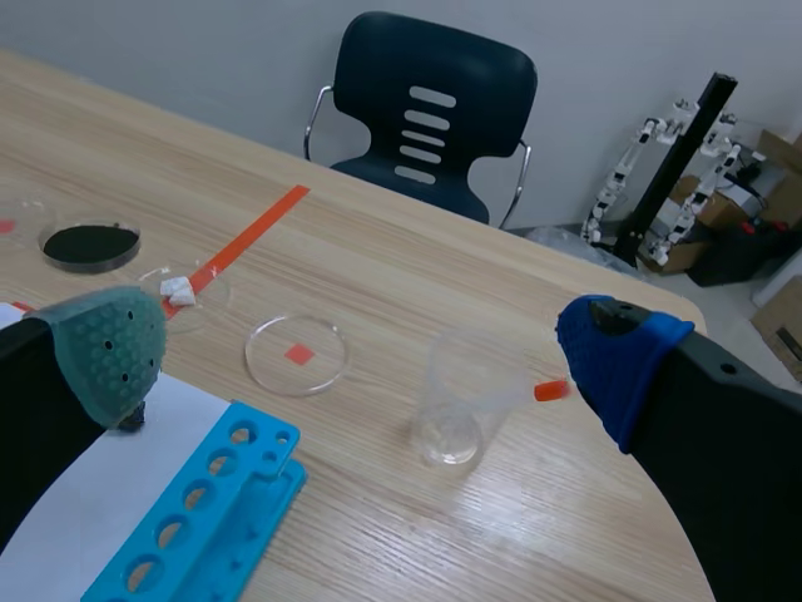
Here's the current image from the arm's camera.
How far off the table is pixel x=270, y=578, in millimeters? It's 0mm up.
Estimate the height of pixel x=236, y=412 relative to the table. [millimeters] Its height is 72mm.
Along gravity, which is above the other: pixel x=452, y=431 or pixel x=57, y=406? It's pixel x=57, y=406.
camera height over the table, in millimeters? It's 354mm up.
